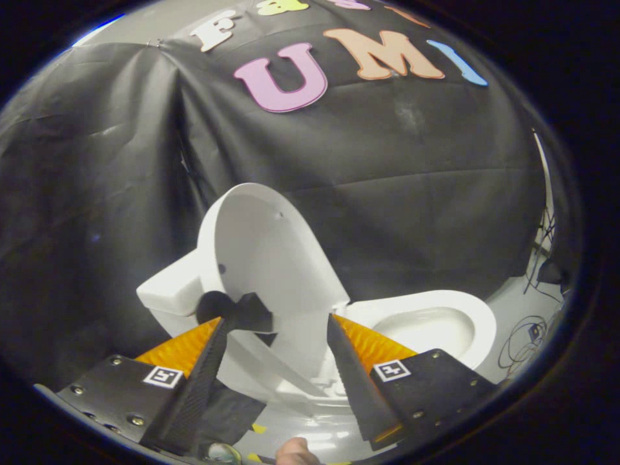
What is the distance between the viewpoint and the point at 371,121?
587 millimetres

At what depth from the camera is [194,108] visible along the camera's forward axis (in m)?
0.565

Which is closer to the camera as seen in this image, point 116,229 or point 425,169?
point 116,229

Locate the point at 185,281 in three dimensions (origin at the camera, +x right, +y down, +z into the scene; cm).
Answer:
(-13.7, 6.2, 20.1)

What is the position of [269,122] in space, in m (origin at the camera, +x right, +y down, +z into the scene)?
(-0.125, -0.450, 0.647)

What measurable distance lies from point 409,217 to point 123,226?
0.860 m

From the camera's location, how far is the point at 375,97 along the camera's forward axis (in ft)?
1.791

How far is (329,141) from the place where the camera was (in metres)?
0.640

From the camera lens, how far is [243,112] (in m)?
0.642

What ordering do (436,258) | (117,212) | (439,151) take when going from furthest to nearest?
(436,258), (439,151), (117,212)

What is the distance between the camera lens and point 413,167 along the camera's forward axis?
0.613 m

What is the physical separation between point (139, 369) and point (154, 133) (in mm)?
686

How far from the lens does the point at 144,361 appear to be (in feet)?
0.197

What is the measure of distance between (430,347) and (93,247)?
904 mm

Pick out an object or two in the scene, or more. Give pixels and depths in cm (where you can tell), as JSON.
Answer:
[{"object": "bowl", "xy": [438, 323], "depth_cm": 40.6}, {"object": "black cloth wall", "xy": [102, 162]}, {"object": "toilet lid", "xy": [261, 259]}, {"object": "tank", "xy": [170, 294], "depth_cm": 17.9}]

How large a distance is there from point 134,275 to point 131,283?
0.027 m

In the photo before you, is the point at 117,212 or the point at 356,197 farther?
the point at 356,197

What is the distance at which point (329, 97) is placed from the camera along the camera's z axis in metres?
0.576
